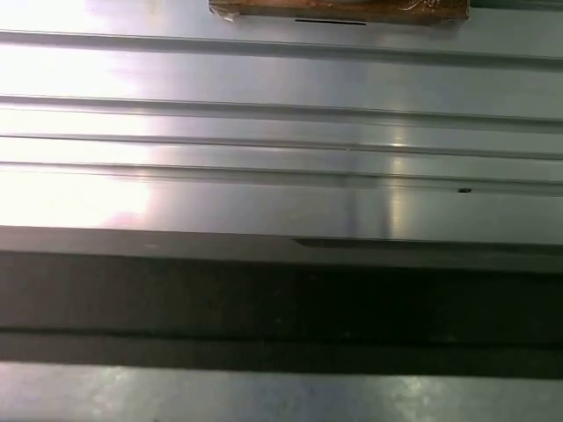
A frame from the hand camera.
Seen from the camera, the spot at pixel [278, 143] lies at a depth of 0.217m.
The distance between the camera and the spot at pixel [431, 182] comes out to 0.220m.
The spot at pixel [476, 34] has a depth from the camera of 0.217m.
From the lens, the spot at pixel [375, 67] is about 0.216m away.
The distance between the camera and the spot at pixel [218, 14] comes out to 0.213m.
